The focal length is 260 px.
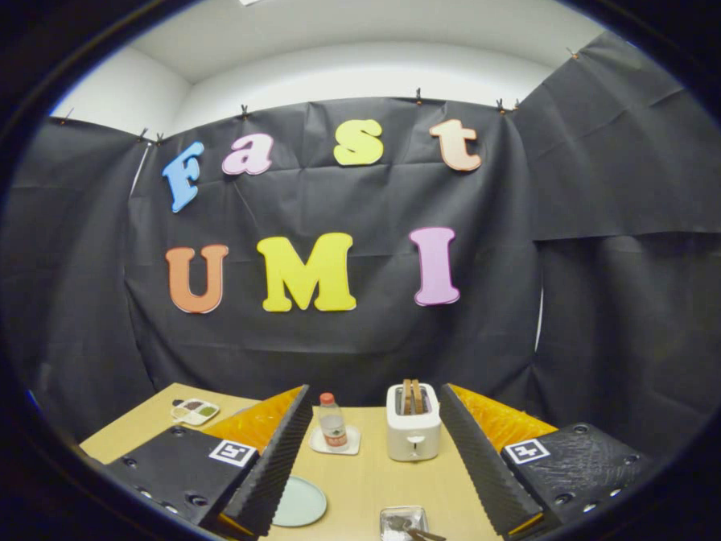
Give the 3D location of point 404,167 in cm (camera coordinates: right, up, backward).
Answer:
(16.1, 45.4, -90.7)

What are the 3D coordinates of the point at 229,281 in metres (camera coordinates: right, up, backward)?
(-0.496, -0.044, -0.892)

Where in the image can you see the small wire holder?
[403,523]

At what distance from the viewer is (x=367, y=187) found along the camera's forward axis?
2.980ft

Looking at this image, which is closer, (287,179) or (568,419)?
(568,419)

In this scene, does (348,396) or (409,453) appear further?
(348,396)

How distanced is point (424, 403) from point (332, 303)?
1.636ft

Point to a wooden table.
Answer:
[371,481]

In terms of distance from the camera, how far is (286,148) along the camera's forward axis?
926 millimetres

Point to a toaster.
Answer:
(413, 423)

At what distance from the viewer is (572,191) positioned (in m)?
0.581

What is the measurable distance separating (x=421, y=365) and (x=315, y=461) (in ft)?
1.775

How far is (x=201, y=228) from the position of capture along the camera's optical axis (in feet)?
2.975

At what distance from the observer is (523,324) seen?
0.787 metres

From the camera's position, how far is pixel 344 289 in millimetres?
890

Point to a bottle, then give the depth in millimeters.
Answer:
(331, 422), 491 millimeters

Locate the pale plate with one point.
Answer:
(300, 501)

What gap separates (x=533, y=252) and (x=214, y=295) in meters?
1.218

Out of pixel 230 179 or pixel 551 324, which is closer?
pixel 551 324

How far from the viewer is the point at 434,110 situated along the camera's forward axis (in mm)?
927

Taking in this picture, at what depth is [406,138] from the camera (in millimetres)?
921

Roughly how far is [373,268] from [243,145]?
0.851m
